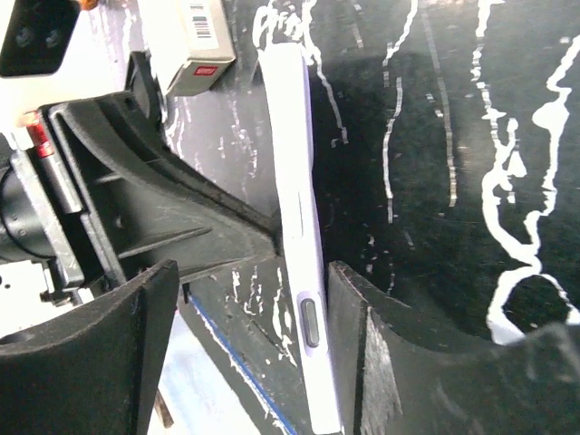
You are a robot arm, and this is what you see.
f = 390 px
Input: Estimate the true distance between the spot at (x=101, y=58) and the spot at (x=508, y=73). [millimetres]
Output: 639 mm
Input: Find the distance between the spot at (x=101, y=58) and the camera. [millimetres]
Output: 597 mm
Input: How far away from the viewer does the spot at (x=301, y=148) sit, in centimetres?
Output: 13.0 cm
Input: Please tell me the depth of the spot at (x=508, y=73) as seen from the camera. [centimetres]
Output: 10.9 cm
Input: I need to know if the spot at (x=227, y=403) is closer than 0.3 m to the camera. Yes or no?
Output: no
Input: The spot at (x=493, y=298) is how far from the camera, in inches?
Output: 5.0 in
